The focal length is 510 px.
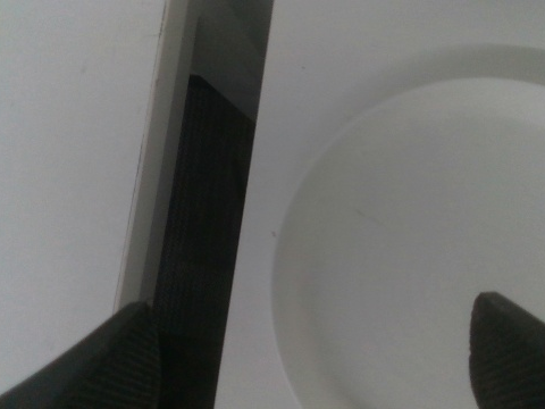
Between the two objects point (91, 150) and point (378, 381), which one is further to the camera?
point (91, 150)

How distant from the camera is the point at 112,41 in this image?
0.284 meters

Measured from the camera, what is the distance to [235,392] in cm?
26.0

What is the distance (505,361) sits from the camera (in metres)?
0.098

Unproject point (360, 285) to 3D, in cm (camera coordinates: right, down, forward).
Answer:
(4.3, 4.0, 24.9)

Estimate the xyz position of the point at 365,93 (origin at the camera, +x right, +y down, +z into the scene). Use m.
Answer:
(0.046, -0.055, 0.256)

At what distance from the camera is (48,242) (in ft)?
0.926

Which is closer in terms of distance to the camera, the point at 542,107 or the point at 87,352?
the point at 87,352

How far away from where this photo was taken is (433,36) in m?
0.249

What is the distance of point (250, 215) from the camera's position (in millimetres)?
266

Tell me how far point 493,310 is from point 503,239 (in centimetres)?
14.8

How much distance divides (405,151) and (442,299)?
2.86 inches

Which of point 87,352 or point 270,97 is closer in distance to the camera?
point 87,352

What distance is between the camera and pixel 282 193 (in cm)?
26.3

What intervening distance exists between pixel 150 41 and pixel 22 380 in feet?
0.631

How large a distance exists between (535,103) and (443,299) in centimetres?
10.1

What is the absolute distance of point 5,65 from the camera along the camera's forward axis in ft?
0.969
